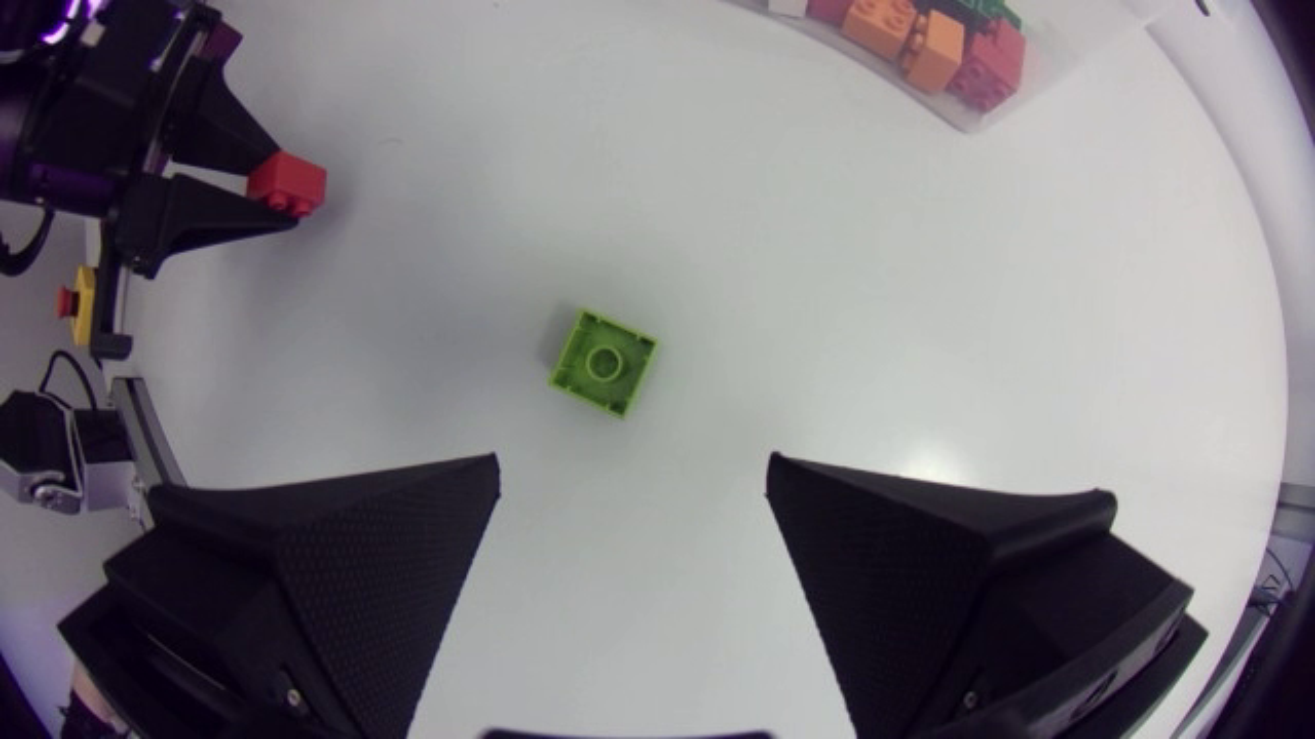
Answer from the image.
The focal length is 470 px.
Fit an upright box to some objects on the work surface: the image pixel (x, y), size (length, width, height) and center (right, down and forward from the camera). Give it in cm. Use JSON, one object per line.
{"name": "green toy brick", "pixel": [603, 362], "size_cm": [3.2, 3.1, 2.2], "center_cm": [-2.0, -0.2, 17.8]}

